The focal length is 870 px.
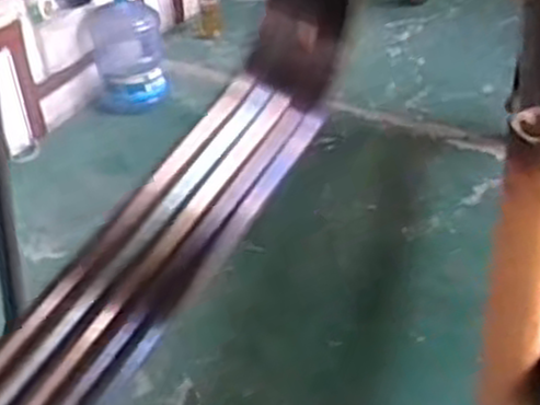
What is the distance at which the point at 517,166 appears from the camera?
106.1 centimetres

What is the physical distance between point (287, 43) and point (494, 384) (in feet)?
3.291

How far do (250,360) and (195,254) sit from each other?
212.8cm

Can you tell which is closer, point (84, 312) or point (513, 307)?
point (84, 312)

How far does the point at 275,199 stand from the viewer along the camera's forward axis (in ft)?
9.488

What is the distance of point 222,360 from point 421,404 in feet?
2.078

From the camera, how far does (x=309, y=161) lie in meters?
2.835

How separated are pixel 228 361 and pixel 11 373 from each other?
218.9 cm

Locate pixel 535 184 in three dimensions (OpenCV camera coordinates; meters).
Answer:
(0.332, -0.023, 1.063)

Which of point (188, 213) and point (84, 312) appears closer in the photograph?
point (84, 312)

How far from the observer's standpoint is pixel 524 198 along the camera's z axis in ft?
3.580

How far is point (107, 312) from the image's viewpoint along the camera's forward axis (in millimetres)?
347

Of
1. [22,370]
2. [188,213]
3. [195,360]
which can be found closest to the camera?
[22,370]

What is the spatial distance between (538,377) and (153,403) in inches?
43.77

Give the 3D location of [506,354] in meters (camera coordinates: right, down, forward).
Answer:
(0.356, 0.229, 1.275)

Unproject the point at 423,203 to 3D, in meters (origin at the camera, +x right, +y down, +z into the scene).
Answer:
(0.507, 0.002, 2.835)

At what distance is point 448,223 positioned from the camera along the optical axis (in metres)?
2.788

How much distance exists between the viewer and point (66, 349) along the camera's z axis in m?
0.335

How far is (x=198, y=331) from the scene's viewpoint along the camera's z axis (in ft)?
8.183

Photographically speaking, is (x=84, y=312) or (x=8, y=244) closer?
(x=84, y=312)

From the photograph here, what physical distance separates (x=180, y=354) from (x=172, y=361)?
0.098 feet

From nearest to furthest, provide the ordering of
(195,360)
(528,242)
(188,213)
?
1. (188,213)
2. (528,242)
3. (195,360)

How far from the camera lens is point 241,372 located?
246.5 centimetres
